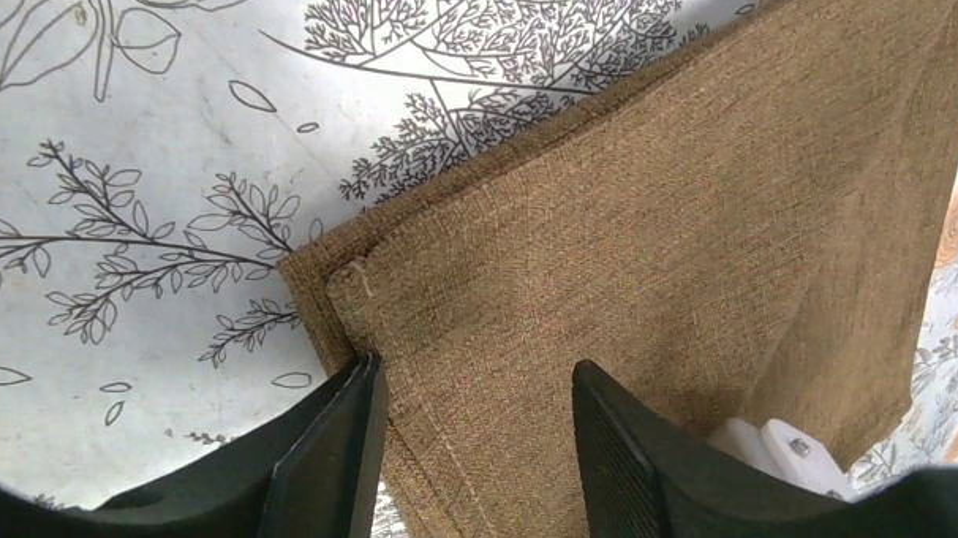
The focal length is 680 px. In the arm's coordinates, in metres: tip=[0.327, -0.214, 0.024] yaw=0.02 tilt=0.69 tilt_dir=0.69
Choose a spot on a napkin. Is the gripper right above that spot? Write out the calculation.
Napkin: pixel (694, 181)
Spot straight below the gripper: (447, 344)
Error right in the image ≈ 0.077 m
Error up in the image ≈ 0.025 m
Image right, in the arm's axes = (cos(yaw), sin(yaw)) = (cos(0.02), sin(0.02)) = (1.000, 0.020)
Image up, in the arm's axes = (-sin(yaw), cos(yaw)) = (-0.020, 1.000)
Move = error right × image right + error up × image up = 0.077 × (1.000, 0.020) + 0.025 × (-0.020, 1.000) = (0.076, 0.027) m
Goal = tip + move = (0.327, -0.214) + (0.076, 0.027) = (0.403, -0.187) m
Length of the move = √(0.076² + 0.027²) = 0.081 m
Lined up (within 0.02 m)? 0.081 ≥ 0.02, so no
